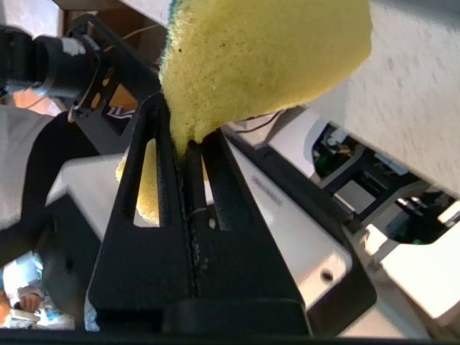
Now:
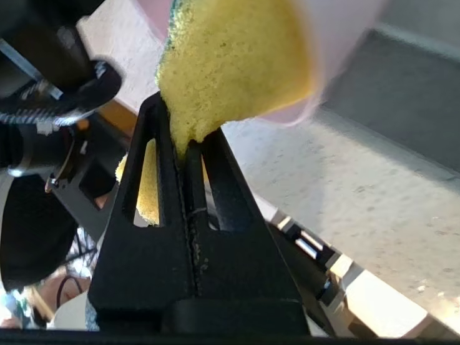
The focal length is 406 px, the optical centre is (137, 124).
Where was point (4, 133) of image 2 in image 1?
[31, 46]
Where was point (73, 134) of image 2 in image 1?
[99, 58]
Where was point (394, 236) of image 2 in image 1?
[422, 109]
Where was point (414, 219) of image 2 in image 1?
[445, 84]
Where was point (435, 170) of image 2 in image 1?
out of view
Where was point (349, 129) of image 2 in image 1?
out of view
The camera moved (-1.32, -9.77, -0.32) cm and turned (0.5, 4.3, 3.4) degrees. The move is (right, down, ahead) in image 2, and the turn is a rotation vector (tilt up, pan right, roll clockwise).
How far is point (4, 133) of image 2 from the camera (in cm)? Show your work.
Same point in image 1: (31, 46)
Lens distortion: small
With the camera's turn undone = (31, 46) rotated by (-0.5, -4.3, -3.4) degrees = (-7, 55)
Shift in y = 55 − 133 = -78 px
Pixels from centre = 55 − 124 = -69 px
Depth = (focal length × move down − pixels from centre × move ahead) / shift = (406 × (-9.77) − (-69) × (-0.32)) / (-78) = (-3966.62 − 22.08) / (-78) = -3988.7 / (-78) = 51.1 cm
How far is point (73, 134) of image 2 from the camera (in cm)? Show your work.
Same point in image 1: (99, 58)
Lens distortion: small
With the camera's turn undone = (99, 58) rotated by (-0.5, -4.3, -3.4) degrees = (64, 64)
Shift in y = 64 − 134 = -70 px
Pixels from centre = 64 − 124 = -60 px
Depth = (focal length × move down − pixels from centre × move ahead) / shift = (406 × (-9.77) − (-60) × (-0.32)) / (-70) = (-3966.62 − 19.2) / (-70) = -3985.82 / (-70) = 56.9 cm
